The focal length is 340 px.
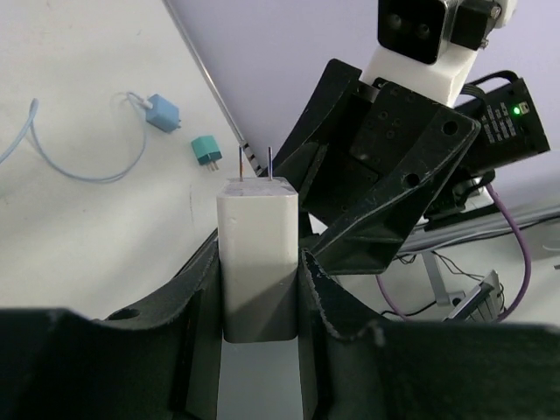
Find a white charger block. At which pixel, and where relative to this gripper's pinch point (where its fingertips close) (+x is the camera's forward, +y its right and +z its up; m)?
(258, 254), offset (-0.031, -0.001, 0.003)

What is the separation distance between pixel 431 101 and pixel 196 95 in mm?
545

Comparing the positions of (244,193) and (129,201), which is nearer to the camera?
(244,193)

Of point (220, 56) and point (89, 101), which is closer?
point (89, 101)

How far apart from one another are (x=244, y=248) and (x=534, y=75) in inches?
28.37

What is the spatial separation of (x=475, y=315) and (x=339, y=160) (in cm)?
56.7

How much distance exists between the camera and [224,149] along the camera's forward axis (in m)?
0.68

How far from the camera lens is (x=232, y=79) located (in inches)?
29.83

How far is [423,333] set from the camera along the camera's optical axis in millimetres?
34

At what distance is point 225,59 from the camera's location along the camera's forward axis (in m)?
0.74

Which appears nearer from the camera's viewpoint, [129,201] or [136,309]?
[136,309]

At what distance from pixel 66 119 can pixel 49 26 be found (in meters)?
0.12

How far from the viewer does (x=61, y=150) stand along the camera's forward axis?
384 mm

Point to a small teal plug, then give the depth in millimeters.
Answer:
(206,150), 587 millimeters

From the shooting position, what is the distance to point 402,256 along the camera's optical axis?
2.667ft

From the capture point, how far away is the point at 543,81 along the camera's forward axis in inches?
23.83

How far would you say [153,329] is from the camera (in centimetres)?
3.3

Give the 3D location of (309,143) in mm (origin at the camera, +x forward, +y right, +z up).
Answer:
(205, 18, 41)

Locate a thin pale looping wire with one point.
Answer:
[73,176]

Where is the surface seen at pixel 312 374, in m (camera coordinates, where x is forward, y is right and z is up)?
(0.030, 0.003, -0.014)
